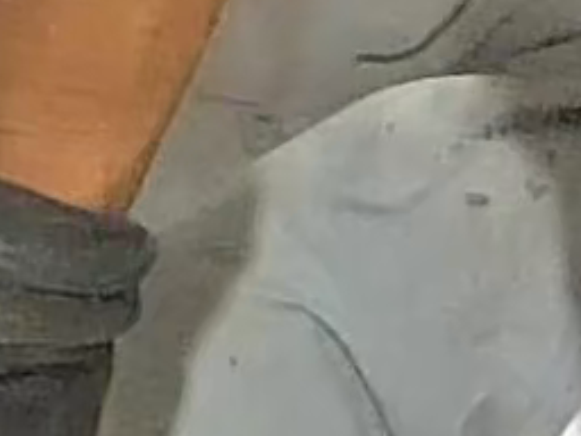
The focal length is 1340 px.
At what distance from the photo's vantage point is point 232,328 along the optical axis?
53.0 cm

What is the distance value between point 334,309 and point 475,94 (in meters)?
0.148

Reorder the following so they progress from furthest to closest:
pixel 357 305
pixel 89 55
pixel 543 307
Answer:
pixel 543 307 → pixel 357 305 → pixel 89 55

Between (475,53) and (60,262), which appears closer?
(60,262)

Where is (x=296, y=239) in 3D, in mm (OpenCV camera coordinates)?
(2, 9, 567)

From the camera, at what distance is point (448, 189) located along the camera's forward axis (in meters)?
0.618

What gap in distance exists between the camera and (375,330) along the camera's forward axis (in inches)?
22.62

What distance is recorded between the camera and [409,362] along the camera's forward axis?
0.584 meters

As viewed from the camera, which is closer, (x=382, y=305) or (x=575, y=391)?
(x=382, y=305)

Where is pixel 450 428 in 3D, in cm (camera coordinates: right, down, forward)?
(7.1, 9.4, 59.3)

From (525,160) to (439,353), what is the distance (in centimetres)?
10.2

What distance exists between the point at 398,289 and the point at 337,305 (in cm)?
3.8

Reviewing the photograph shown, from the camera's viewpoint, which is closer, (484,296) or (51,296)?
(51,296)

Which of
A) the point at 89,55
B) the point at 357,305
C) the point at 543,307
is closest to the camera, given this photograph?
the point at 89,55

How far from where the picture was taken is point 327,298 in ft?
1.841

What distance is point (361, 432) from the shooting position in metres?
0.565

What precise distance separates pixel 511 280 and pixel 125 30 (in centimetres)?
34.0

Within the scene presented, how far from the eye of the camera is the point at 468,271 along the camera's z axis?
2.004 feet

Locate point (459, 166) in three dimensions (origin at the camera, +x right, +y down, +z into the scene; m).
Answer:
(0.079, -0.024, 0.625)

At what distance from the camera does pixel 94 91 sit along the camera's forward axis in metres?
0.321

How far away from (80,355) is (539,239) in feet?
1.069

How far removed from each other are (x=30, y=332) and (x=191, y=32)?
0.267 feet

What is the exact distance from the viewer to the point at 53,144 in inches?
12.72
